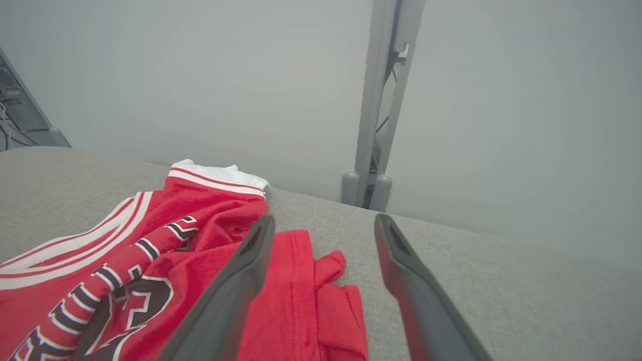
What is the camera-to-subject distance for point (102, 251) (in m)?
0.220

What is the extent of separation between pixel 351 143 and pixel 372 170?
0.273 feet

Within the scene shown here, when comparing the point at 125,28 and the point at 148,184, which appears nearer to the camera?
the point at 148,184

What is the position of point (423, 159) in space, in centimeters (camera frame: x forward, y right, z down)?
(51.5, 21.7, -8.7)

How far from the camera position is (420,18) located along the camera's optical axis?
37.0 cm

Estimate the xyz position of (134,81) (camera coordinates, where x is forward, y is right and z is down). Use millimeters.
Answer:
(606, -462, -299)

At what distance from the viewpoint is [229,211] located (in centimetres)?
23.7

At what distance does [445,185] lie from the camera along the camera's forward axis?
21.07 inches

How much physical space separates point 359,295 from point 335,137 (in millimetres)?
391

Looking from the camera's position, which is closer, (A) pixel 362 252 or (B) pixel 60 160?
(A) pixel 362 252

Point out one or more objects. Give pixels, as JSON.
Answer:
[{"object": "crumpled red hem", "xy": [310, 286]}]

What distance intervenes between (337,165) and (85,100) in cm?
76.9

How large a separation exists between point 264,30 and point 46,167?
0.430m

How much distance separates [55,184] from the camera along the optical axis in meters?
0.339

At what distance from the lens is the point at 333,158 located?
57.2 centimetres

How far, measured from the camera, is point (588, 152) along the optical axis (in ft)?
1.309

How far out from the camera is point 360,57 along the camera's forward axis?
0.425 m

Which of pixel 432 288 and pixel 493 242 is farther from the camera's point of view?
pixel 493 242
